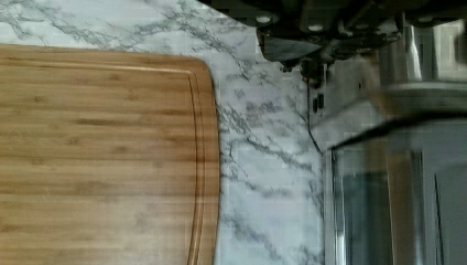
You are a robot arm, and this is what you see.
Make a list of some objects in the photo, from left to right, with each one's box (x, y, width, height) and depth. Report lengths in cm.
wooden cutting board: [0, 45, 219, 220]; 36.2 cm
stainless steel toaster oven: [311, 22, 156, 243]; 27.8 cm

